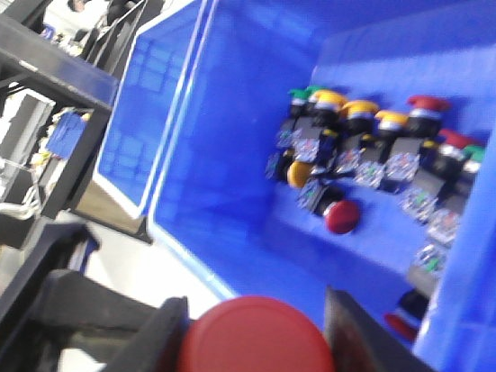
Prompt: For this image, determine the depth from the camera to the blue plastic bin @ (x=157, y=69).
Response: Maybe 94.4 cm.

